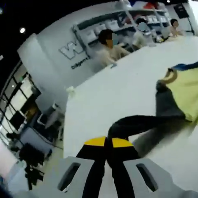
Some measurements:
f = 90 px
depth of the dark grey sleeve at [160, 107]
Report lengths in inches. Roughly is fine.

8

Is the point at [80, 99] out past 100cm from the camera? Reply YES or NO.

NO

